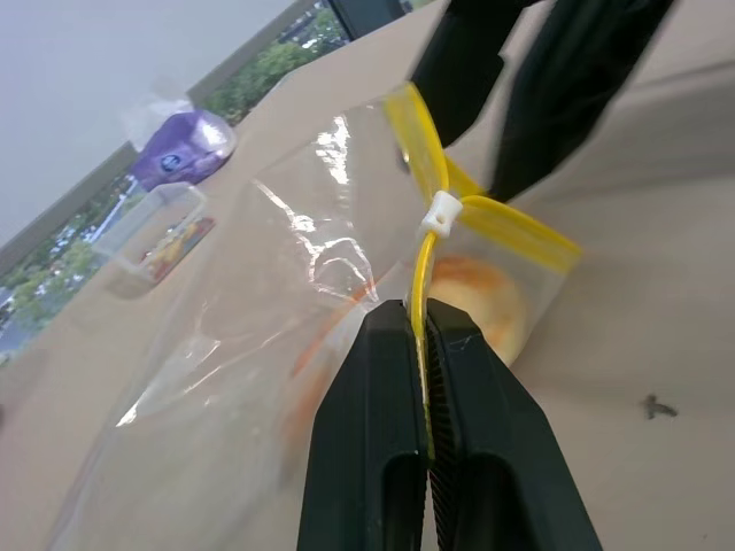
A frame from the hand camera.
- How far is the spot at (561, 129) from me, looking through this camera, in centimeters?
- 11.3 cm
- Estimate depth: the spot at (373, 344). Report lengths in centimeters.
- 7.4 cm
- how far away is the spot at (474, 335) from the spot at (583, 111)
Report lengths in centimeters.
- 7.2 cm
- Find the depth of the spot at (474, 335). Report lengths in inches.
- 3.0 in
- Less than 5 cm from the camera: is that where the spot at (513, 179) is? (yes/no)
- No
